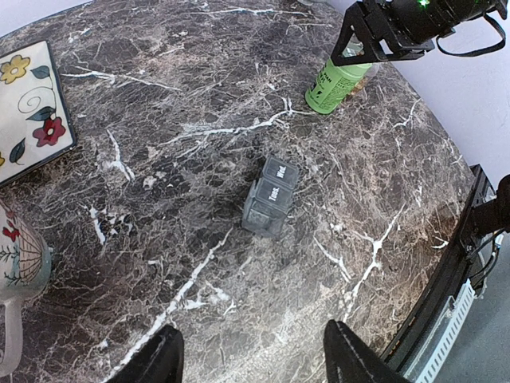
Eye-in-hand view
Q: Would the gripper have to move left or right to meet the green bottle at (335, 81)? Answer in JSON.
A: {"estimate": "right"}
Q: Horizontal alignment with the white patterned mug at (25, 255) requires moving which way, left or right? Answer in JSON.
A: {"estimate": "left"}
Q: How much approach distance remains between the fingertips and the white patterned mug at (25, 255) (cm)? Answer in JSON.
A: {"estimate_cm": 5.6}
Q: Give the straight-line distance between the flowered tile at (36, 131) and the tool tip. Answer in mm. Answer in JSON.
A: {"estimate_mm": 307}
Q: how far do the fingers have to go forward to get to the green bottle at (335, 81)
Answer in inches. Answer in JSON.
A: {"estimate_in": 11.7}
